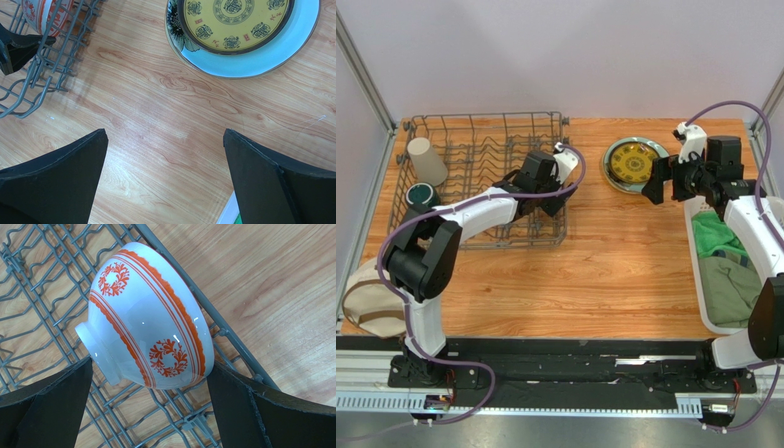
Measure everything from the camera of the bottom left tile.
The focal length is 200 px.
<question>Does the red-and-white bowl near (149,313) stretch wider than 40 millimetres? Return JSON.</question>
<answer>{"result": true}</answer>
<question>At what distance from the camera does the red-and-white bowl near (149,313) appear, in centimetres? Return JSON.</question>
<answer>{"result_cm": 10.5}</answer>
